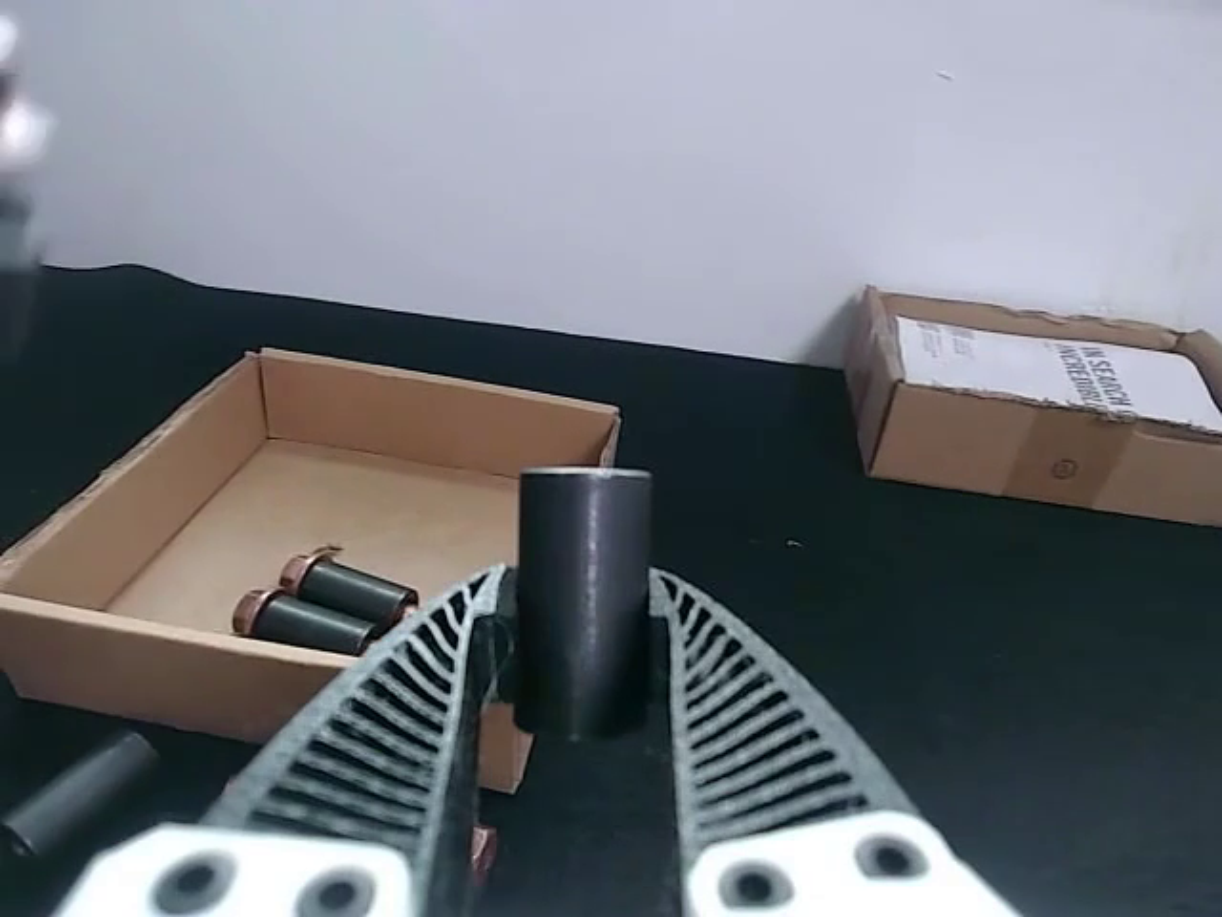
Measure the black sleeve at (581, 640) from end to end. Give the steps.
True size: about 3.7 cm
Edge pixels: (580, 738), (585, 467)
Apparent size = sqrt((585 - 580)^2 + (738 - 467)^2) = 271 px
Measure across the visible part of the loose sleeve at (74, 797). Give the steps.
True size: about 1.5 cm
Edge pixels: (59, 776), (92, 820)
Apparent size = sqrt((92 - 59)^2 + (820 - 776)^2) = 55 px
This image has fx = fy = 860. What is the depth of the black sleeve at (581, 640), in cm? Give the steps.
Distance from the camera = focal length * true size / apparent size = 860 * 3.7 / 271 = 11.7 cm
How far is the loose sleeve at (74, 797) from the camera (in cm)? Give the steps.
Distance from the camera = focal length * true size / apparent size = 860 * 1.5 / 55 = 23.5 cm
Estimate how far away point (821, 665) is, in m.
0.306
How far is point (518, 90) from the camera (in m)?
0.440
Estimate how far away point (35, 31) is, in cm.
44.2
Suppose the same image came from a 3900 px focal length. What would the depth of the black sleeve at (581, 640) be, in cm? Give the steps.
Distance from the camera = focal length * true size / apparent size = 3900 * 3.7 / 271 = 53.2 cm
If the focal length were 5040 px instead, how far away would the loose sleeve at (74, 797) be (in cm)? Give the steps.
Distance from the camera = focal length * true size / apparent size = 5040 * 1.5 / 55 = 137.5 cm
